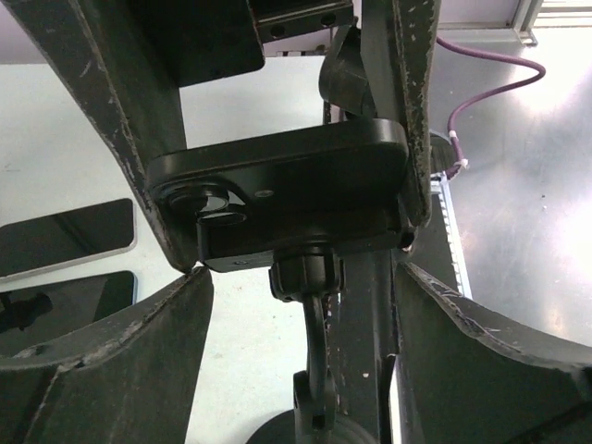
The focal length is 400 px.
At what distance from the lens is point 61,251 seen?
0.41m

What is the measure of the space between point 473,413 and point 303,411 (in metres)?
0.09

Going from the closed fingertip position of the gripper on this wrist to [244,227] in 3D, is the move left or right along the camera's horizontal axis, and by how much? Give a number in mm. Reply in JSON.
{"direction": "left", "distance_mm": 18}

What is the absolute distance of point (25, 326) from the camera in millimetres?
362

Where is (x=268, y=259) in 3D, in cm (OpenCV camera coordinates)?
(-0.9, 1.3, 13.9)

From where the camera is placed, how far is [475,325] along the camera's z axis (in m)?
0.09

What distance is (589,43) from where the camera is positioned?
58.3 centimetres

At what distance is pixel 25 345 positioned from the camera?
1.148 ft

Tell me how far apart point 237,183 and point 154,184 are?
21mm

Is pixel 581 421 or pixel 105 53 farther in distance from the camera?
pixel 105 53

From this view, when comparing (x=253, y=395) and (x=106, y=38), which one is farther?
(x=253, y=395)

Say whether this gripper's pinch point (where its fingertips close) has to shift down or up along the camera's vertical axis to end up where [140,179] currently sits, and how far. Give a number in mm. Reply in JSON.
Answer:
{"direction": "up", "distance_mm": 30}

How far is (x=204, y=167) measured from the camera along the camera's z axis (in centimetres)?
9.9

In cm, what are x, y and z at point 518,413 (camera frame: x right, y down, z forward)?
(3.5, 3.0, 6.2)

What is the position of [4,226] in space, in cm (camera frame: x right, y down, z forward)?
(-31.7, 0.5, 43.6)

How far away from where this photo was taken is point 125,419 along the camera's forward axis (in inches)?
3.17

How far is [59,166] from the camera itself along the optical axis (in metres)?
0.50

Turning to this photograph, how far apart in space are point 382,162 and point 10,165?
564 millimetres

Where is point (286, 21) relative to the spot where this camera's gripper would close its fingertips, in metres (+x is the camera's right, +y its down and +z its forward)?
(-0.005, -0.094, 0.002)

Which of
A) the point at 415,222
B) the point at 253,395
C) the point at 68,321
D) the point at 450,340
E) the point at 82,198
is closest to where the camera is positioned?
the point at 450,340

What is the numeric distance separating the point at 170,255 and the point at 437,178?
1.231 feet

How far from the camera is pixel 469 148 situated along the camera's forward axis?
464mm

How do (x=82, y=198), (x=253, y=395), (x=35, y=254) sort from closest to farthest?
(x=253, y=395), (x=35, y=254), (x=82, y=198)

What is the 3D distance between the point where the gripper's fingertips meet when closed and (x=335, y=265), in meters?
0.02

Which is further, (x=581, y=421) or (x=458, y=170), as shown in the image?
(x=458, y=170)

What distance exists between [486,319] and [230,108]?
0.51 m

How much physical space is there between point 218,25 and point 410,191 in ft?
0.29
